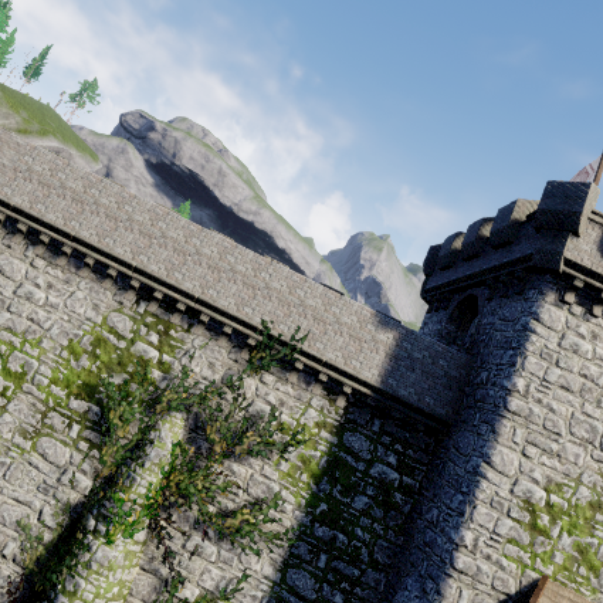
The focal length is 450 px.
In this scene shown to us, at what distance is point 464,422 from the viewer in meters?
17.2

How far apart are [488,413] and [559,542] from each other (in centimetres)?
402

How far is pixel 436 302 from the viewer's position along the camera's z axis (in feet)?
81.9

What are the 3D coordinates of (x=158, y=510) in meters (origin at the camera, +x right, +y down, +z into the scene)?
(-5.09, 7.16, 16.32)

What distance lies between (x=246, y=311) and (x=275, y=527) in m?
7.70

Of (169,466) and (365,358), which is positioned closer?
(169,466)

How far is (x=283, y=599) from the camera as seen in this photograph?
55.7 ft

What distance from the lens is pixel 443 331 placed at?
2241cm

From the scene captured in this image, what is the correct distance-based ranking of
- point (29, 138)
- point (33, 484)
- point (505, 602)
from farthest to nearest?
1. point (29, 138)
2. point (33, 484)
3. point (505, 602)

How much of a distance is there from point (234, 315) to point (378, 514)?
29.0 ft

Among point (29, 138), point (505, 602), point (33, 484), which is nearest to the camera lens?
point (505, 602)

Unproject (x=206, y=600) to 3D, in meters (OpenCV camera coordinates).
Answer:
(-3.38, 10.15, 16.59)

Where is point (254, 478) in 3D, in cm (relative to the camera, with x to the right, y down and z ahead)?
(-181, 633, 1722)

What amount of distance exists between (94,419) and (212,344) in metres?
5.03

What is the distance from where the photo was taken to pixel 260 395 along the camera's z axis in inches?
691

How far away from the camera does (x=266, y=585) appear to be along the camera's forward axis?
55.5 ft

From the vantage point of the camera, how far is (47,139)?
174 feet

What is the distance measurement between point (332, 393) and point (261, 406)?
108 inches

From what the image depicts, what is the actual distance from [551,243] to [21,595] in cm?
2158

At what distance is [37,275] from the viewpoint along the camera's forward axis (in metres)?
16.8

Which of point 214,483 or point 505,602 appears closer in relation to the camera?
point 505,602

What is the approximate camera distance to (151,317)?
1726cm
